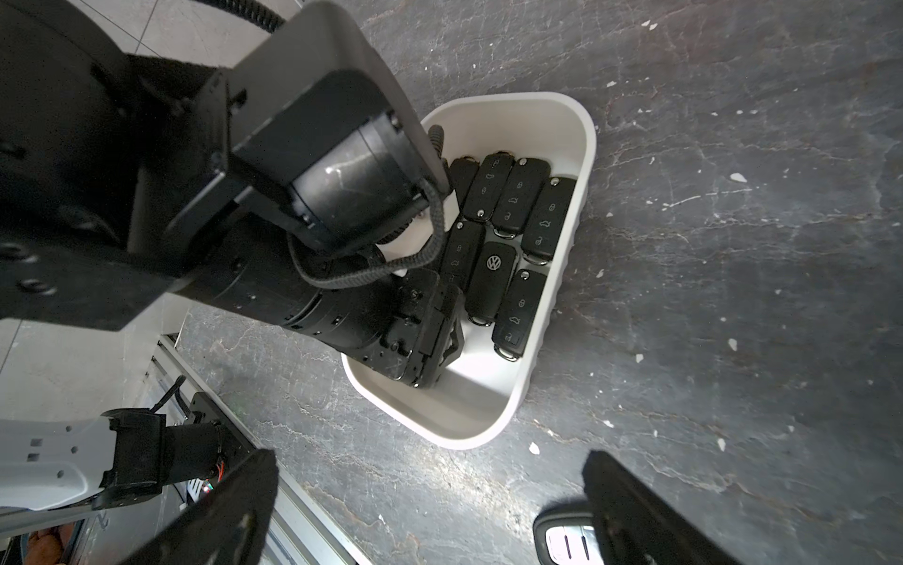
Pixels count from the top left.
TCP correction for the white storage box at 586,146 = 10 centimeters right, then 7 centimeters up
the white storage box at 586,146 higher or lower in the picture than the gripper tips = higher
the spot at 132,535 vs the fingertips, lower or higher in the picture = lower
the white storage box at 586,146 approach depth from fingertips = 16 centimeters
